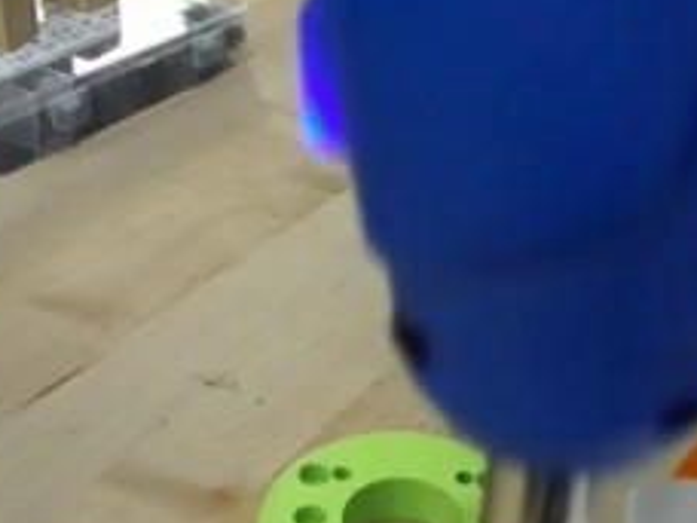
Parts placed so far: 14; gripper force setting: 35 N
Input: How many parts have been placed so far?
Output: So far, 14 parts have been placed.
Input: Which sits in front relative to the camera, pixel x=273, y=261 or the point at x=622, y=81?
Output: point at x=622, y=81
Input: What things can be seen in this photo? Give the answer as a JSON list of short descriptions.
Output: ["large blue object", "green piece with holes", "wooden surface", "clear plastic case"]
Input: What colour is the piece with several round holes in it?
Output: Bright lime green
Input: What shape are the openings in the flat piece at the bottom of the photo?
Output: Round
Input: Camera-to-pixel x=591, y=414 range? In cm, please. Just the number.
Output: 8.9
